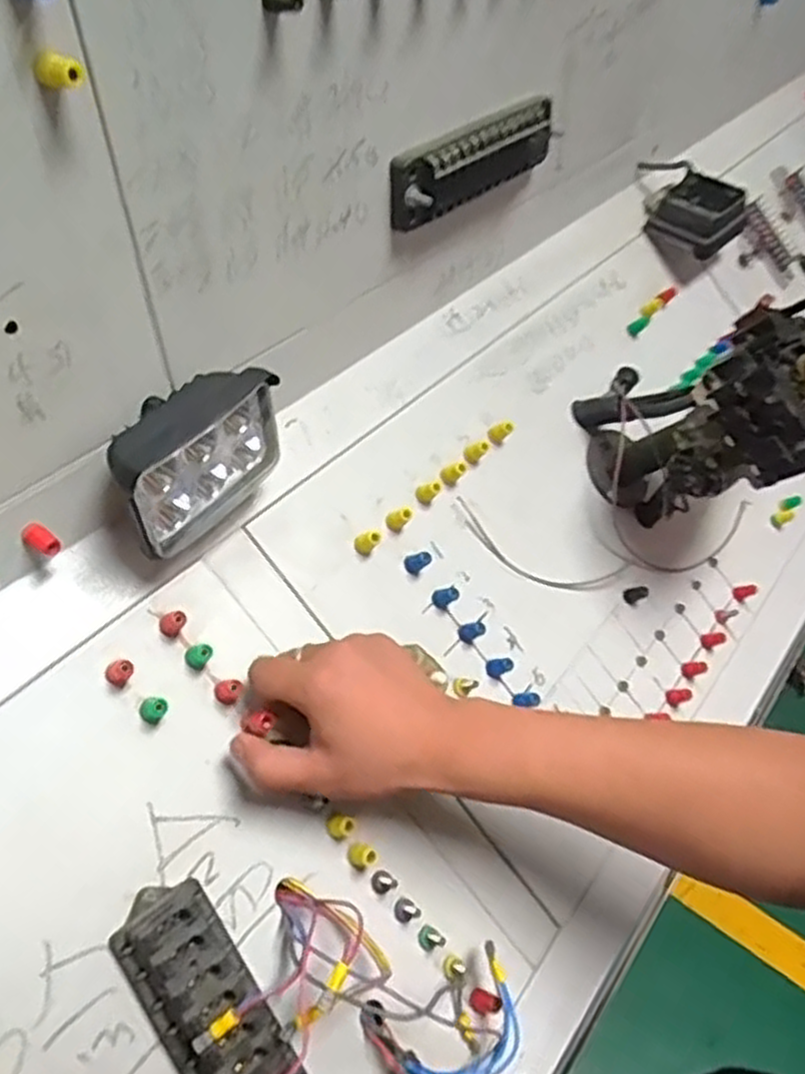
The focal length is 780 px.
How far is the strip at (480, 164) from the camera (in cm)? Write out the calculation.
Edges: (390, 200), (551, 126)
Real size ≈ 13.3 cm
Size in the image = sqrt((551 - 390)^2 + (200 - 126)^2) = 177 px
Depth = focal length * real size / size in the image = 780 * 13.3 / 177 = 58.6 cm
